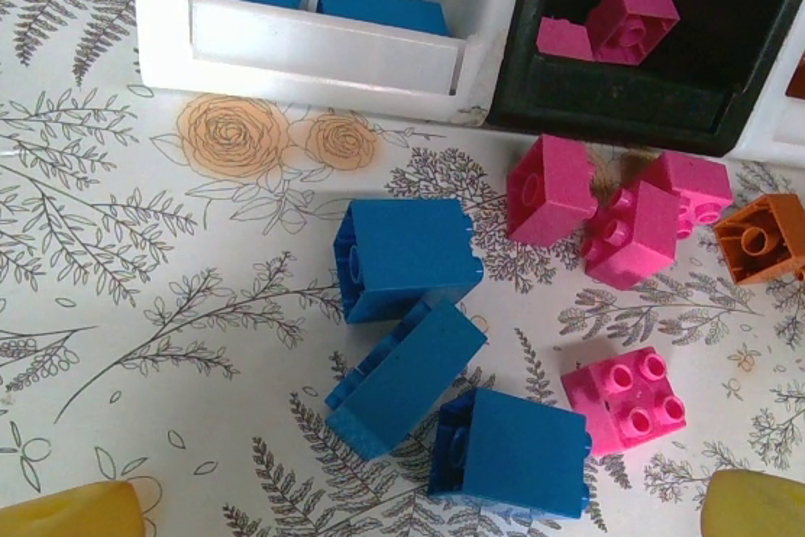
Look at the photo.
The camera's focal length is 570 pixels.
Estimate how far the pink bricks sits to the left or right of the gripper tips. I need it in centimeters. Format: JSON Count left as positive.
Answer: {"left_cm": -7.3}
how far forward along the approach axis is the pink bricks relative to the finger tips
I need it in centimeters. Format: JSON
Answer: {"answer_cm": 9.4}
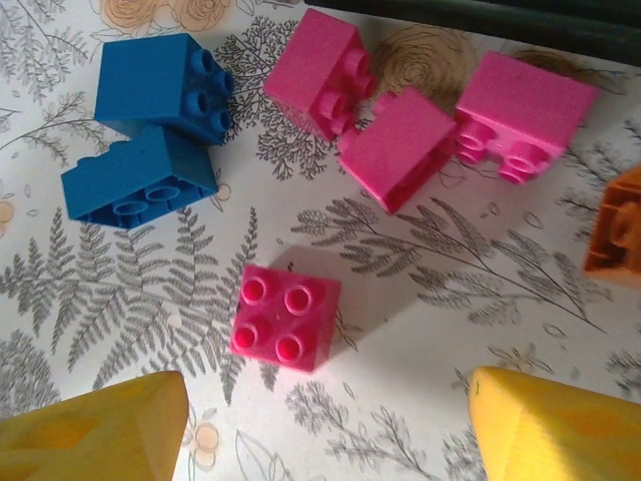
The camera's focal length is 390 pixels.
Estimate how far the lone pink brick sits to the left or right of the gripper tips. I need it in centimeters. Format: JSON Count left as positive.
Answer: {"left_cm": 1.3}
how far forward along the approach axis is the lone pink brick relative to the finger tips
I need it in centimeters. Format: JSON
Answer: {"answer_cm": 3.9}
